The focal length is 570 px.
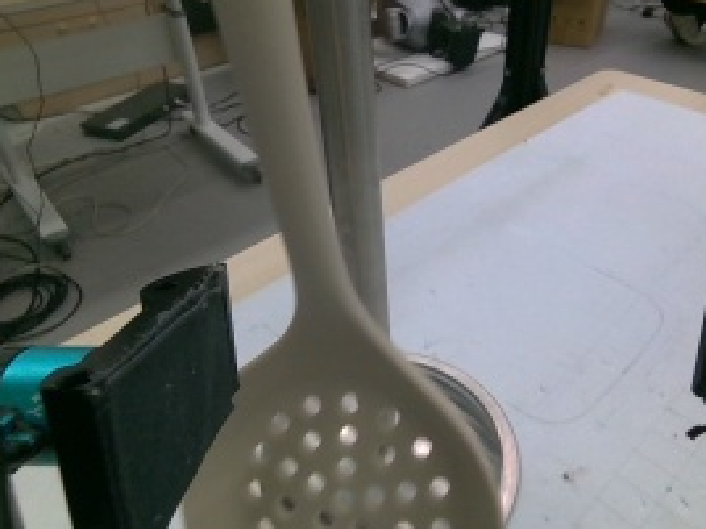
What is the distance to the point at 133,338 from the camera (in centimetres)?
7.5

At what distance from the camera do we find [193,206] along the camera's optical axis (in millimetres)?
1745

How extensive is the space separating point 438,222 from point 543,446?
22.2cm

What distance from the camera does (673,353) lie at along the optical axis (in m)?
0.35

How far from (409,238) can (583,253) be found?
13.8 cm

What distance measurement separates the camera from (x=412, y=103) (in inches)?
87.02

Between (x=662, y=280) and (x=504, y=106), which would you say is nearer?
(x=662, y=280)

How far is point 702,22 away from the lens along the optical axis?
97.64 inches

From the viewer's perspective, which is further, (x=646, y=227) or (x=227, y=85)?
(x=227, y=85)

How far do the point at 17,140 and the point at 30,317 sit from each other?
3.388 feet

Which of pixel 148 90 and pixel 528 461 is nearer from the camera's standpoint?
pixel 528 461

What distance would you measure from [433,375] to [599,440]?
102 millimetres

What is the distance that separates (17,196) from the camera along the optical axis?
1.71 m

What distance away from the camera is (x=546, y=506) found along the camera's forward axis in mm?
280

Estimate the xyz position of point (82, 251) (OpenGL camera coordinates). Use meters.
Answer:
(-0.720, 0.035, -1.614)

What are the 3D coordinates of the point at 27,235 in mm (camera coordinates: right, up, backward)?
(-892, 80, -1669)

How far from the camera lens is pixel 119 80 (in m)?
2.35

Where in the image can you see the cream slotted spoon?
(343,477)
